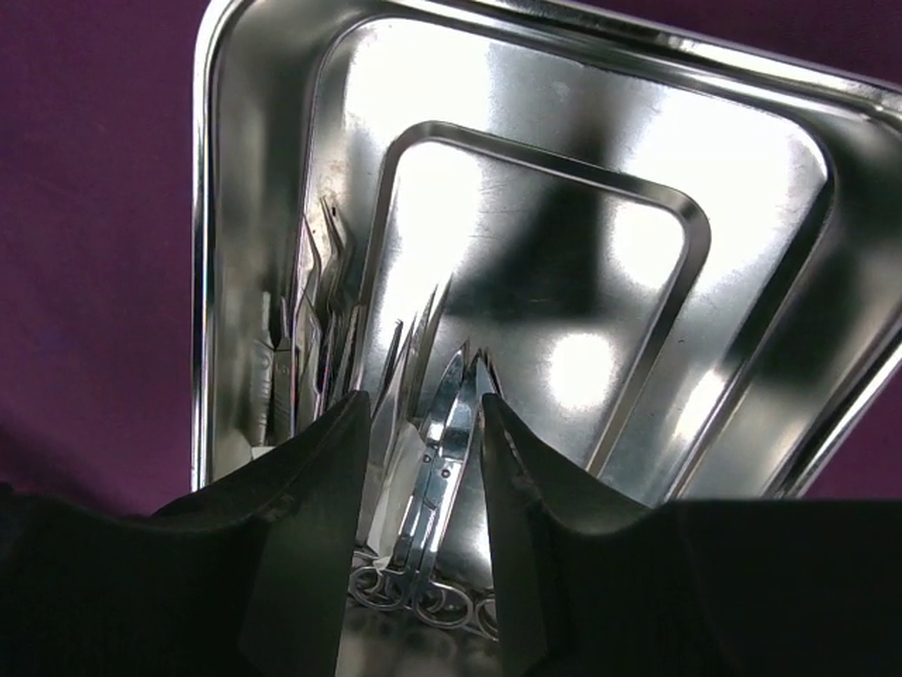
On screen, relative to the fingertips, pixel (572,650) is lower.
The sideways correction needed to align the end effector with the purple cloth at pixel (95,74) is 104 millimeters to the left.
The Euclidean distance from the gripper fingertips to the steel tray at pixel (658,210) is 84 millimeters.
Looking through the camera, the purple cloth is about 170 millimeters away.
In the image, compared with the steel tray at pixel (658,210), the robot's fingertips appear lower.
